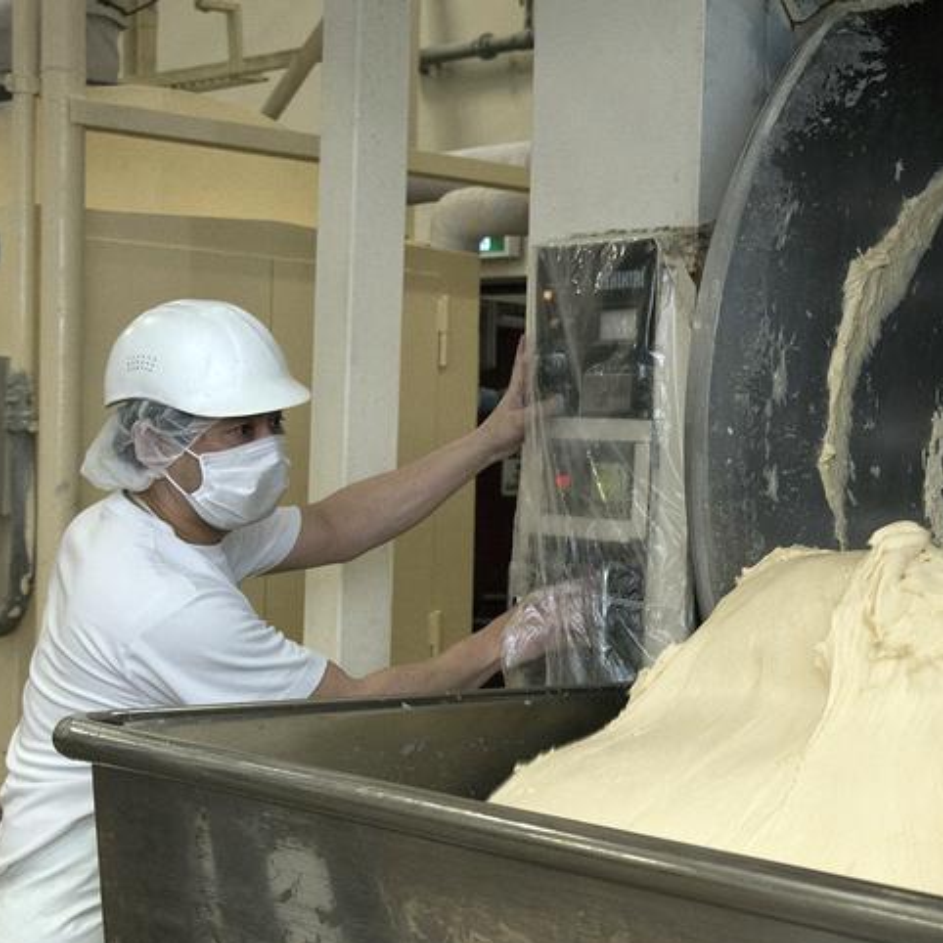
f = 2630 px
Would you mind estimating how wide the clear plastic sheet cover at (603, 462) is?
Answer:
~0.21 m.
What's the end-to-end length of the white hard hat at (200, 362)?
Answer:
~0.28 m.
How long is the clear plastic sheet cover at (603, 462), measured along its longest visible side?
Answer:
~0.61 m.
Give me the width of the white face mask at (239, 484), please.
Answer:
~0.15 m.
